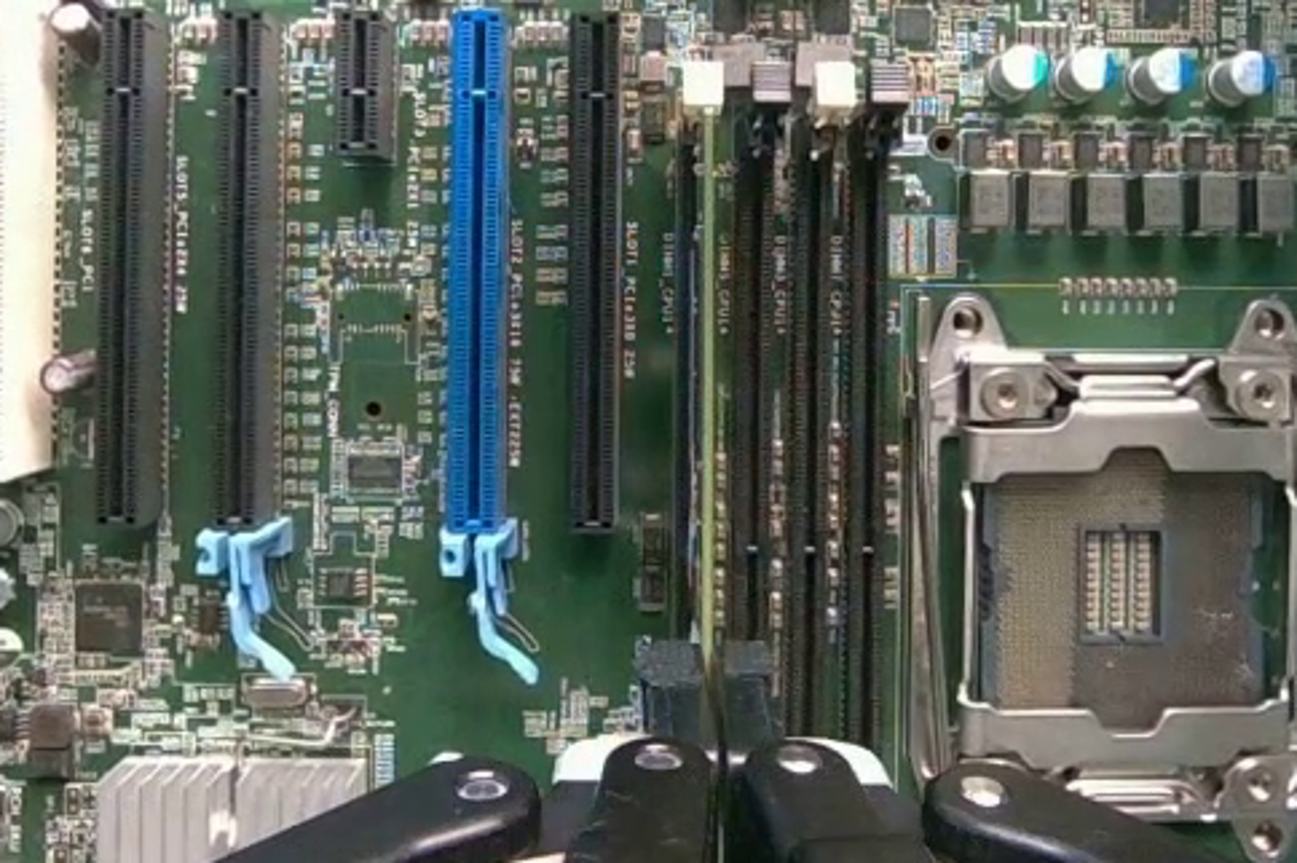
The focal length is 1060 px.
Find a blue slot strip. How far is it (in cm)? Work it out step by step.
Pixel: (475, 269)
Edge pixels: (458, 9), (490, 654)
Span in pixels = √((490 - 458)² + (654 - 9)²) = 646 px
Real span ≈ 11.0 cm
Depth = focal length · real span / span in pixels = 1060 · 11.0 / 646 = 18.0 cm
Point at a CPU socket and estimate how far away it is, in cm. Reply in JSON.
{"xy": [1126, 564], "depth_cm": 19.2}
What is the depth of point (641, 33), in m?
0.194
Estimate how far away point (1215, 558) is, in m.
0.192
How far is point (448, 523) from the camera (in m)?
0.183
